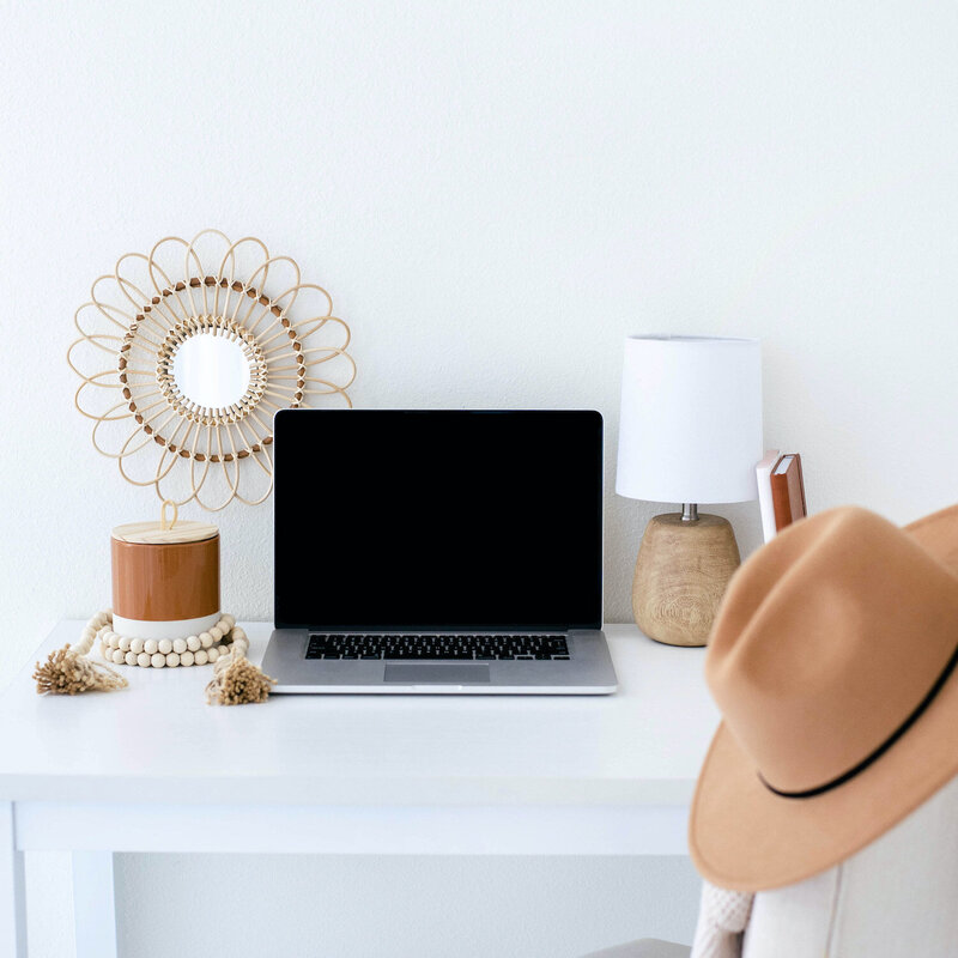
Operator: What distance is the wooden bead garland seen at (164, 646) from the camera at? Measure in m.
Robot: I'd estimate 1.765 meters.
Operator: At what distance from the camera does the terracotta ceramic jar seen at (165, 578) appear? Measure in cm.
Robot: 176.9 centimeters, roughly.
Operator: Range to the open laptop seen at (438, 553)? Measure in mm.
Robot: 1828 millimeters from the camera.
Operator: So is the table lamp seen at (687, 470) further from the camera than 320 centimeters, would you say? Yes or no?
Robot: no
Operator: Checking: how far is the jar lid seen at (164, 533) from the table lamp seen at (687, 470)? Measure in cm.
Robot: It's about 56.0 centimeters.
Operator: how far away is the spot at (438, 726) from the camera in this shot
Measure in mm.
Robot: The depth is 1614 millimeters.
